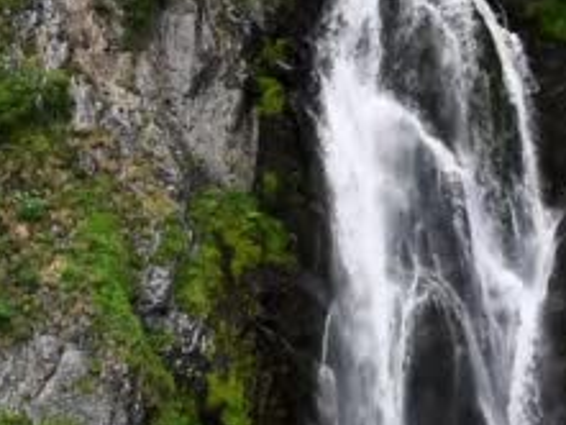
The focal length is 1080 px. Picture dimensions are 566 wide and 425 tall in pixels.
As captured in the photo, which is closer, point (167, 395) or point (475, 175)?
point (167, 395)

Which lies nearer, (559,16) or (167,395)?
(167,395)

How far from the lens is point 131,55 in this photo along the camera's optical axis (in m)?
20.0

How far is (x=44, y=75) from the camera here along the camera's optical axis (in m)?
19.2

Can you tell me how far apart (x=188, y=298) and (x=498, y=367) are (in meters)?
5.67

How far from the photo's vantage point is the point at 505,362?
19.3m

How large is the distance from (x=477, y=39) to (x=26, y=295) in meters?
10.2

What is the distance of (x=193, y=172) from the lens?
19721 millimetres

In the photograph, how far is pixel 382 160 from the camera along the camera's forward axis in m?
20.9

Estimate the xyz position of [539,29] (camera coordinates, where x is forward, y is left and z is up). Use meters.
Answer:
(22.28, -5.24, 3.75)

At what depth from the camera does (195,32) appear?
20505mm

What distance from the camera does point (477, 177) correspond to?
20.8 m

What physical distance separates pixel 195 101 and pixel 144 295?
4.15 meters

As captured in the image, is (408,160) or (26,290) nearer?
(26,290)

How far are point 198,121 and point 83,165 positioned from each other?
2.42m

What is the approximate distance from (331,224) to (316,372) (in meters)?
2.90

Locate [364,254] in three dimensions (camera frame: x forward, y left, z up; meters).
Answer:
(20.20, -1.53, -0.79)

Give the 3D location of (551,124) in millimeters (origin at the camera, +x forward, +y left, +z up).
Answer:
(21340, -5277, 1734)

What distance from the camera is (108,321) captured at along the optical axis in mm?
17406

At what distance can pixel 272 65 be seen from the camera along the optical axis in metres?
21.0

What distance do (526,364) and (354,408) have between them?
10.3 feet
